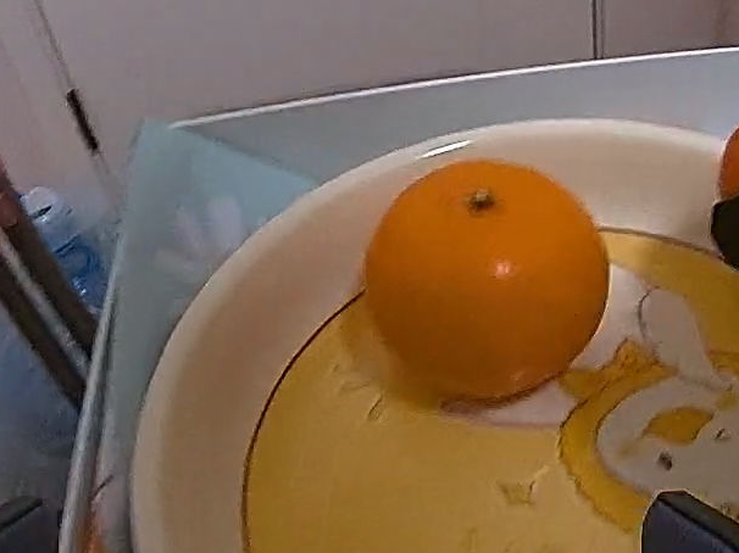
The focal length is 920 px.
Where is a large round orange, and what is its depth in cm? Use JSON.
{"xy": [484, 260], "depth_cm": 20.9}
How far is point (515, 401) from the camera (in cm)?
23.4
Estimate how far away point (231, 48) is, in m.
1.25
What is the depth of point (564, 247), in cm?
21.3
